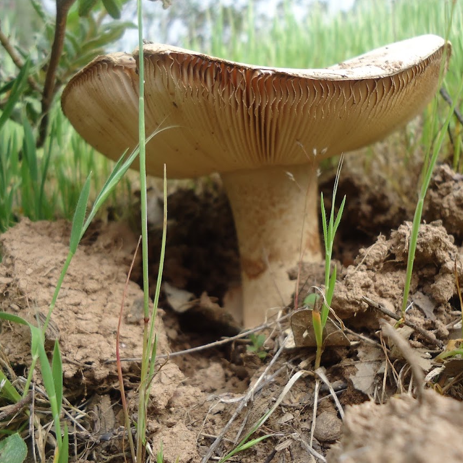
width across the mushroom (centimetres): 11.7
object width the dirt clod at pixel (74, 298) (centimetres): 5.3
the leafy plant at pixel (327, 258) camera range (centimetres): 12.8
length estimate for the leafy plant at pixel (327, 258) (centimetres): 5.6
